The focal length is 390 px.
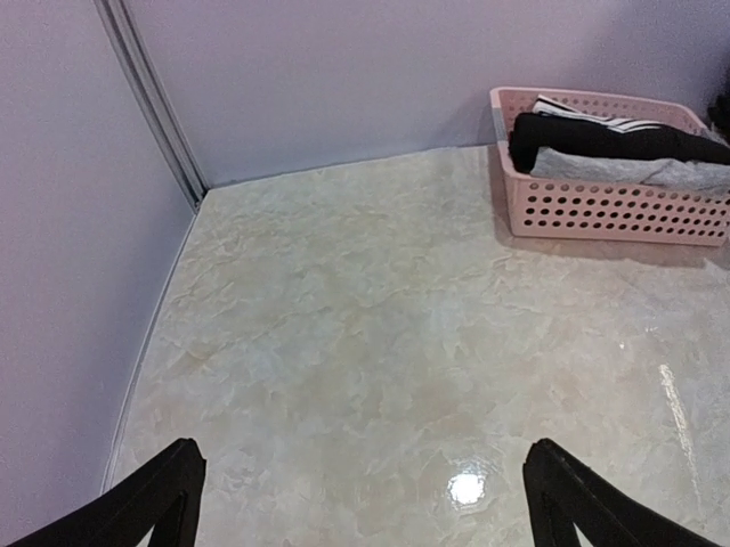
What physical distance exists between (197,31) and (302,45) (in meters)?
0.141

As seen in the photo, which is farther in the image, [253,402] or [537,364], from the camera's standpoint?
[253,402]

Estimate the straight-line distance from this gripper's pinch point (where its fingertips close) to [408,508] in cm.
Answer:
18.3

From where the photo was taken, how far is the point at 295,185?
517 millimetres

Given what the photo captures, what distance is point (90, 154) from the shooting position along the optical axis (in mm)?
355

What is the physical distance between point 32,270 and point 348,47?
430 mm

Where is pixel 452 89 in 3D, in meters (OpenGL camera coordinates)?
(0.119, 0.237, -0.470)

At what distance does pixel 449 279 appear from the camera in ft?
1.187

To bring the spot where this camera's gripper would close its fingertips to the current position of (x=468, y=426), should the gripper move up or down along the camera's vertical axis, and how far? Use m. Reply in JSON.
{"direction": "down", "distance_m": 0.065}

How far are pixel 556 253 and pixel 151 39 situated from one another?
56.1cm

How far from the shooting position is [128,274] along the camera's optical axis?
410 mm

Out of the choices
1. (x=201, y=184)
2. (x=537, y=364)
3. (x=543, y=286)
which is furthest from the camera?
(x=201, y=184)

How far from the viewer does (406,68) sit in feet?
1.483

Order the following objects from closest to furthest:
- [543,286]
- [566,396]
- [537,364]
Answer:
[566,396] → [537,364] → [543,286]

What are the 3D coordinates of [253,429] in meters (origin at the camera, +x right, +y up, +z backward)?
(-0.089, -0.132, -0.292)

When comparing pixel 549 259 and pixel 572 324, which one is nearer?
pixel 572 324

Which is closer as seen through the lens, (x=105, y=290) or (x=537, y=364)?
(x=537, y=364)

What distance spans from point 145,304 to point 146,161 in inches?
7.86

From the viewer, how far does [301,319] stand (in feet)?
1.185

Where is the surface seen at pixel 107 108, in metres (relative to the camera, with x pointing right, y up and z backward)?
(-0.314, 0.196, -0.382)

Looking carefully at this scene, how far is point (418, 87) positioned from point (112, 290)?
45.3cm

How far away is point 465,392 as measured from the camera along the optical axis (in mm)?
284

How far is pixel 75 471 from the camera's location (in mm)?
263

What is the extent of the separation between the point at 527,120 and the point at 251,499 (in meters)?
0.379

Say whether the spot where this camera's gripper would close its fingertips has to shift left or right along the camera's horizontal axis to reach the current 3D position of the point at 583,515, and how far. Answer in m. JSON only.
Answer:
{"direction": "right", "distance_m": 0.047}

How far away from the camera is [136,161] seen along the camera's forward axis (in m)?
0.446

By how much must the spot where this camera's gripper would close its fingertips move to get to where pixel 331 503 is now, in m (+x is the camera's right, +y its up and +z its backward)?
(-0.022, -0.116, -0.151)
